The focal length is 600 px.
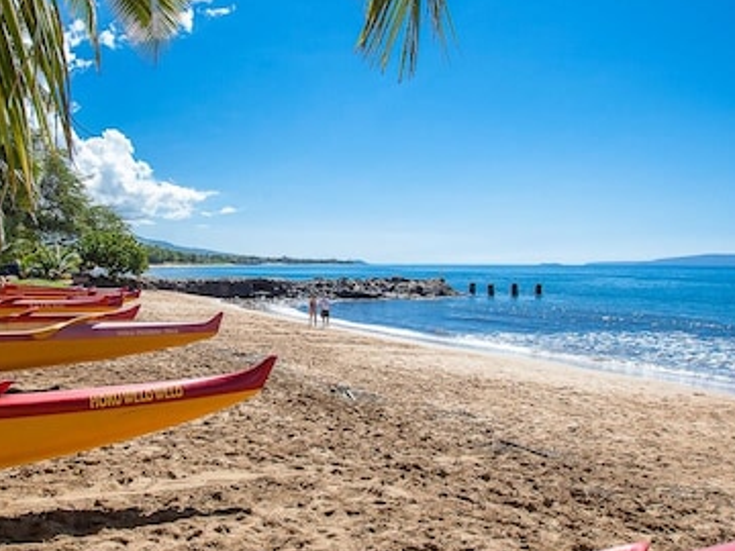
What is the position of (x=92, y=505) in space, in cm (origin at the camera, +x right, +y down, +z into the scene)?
(-167, 139, 346)

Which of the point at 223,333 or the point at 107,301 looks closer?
the point at 107,301

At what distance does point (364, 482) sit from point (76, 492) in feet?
6.40

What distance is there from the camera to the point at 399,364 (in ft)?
38.6

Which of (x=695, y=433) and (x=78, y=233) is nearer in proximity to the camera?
(x=695, y=433)

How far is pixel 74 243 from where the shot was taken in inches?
1255

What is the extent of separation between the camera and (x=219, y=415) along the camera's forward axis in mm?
5731

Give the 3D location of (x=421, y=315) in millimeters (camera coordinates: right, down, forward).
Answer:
(2680, 2143, 31891)

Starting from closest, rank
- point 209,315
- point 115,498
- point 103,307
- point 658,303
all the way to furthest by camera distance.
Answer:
1. point 115,498
2. point 103,307
3. point 209,315
4. point 658,303

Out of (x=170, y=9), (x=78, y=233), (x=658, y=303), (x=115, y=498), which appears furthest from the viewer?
(x=658, y=303)

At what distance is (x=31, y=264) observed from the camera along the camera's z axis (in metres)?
26.0

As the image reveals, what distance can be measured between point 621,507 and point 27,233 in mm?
29680

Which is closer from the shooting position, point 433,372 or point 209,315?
point 433,372

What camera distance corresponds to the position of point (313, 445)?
5.12 metres

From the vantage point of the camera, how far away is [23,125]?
1.24 m

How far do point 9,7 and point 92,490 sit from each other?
3.36 m

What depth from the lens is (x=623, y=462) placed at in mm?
5699

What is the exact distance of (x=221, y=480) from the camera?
408 centimetres

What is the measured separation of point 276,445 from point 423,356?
29.4 ft

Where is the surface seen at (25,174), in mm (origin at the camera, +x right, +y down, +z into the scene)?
(-802, -235, 1344)

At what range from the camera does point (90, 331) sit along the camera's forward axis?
23.2ft

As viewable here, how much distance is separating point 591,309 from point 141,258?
2796 centimetres

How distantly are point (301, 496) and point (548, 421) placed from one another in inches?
165
